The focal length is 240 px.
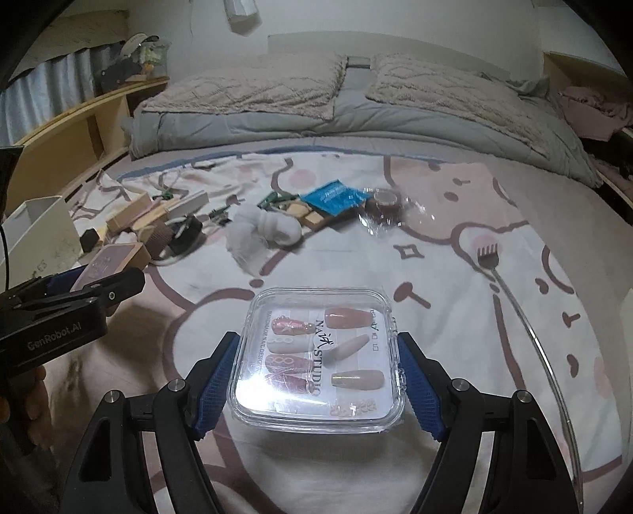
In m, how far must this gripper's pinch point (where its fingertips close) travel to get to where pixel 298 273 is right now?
0.10

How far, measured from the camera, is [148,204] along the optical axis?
12.79 inches

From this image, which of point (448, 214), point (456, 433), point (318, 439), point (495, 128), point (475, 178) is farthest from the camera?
point (495, 128)

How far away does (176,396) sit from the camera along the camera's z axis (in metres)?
0.06

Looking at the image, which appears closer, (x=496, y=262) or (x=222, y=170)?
(x=496, y=262)

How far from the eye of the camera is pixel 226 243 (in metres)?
0.24

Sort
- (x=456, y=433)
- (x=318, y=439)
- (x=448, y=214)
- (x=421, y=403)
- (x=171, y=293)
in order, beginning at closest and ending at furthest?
(x=456, y=433)
(x=421, y=403)
(x=318, y=439)
(x=171, y=293)
(x=448, y=214)

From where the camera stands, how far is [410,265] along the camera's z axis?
0.737ft

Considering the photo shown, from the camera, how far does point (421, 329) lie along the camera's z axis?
173 mm

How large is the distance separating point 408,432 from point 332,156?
37.7 cm

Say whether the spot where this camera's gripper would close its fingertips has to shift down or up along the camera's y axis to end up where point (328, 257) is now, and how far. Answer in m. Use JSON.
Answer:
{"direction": "up", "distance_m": 0.050}

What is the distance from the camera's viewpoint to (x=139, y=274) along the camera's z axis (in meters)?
0.14

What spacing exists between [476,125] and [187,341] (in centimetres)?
85.4

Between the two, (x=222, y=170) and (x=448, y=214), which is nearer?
(x=448, y=214)

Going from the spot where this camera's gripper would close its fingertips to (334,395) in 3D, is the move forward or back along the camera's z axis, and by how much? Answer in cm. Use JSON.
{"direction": "back", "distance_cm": 3.9}

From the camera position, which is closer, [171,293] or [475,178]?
[171,293]

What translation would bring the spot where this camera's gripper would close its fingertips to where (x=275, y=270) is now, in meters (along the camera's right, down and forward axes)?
(-0.041, -0.038, 0.095)

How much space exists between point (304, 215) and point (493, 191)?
1.055 feet

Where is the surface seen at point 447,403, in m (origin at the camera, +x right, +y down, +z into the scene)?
(0.042, 0.043, 0.064)

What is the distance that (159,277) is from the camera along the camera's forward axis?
0.741ft

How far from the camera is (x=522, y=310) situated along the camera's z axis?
0.17 m

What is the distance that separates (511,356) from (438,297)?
86mm

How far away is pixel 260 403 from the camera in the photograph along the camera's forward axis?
8.8cm

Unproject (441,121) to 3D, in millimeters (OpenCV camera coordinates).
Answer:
(363, -447, 555)

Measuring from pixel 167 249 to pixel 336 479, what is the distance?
0.29m

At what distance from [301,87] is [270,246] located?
2.035 ft

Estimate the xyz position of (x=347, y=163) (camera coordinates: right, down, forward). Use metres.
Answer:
(0.046, -0.173, 0.360)
